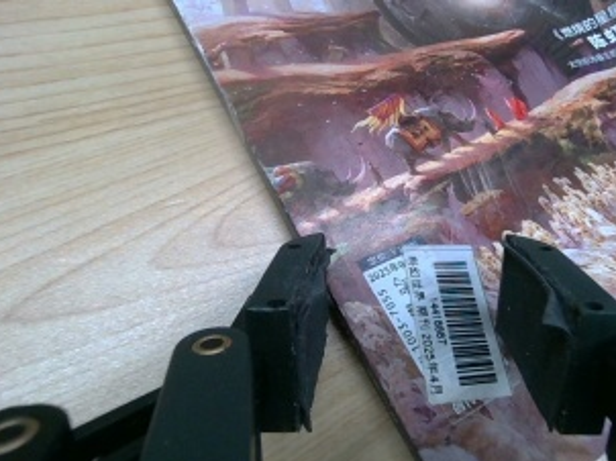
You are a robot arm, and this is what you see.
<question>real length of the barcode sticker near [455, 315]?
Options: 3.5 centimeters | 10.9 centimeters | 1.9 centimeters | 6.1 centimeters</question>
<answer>3.5 centimeters</answer>
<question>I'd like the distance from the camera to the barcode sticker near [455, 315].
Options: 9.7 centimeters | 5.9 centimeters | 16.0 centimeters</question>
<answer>9.7 centimeters</answer>
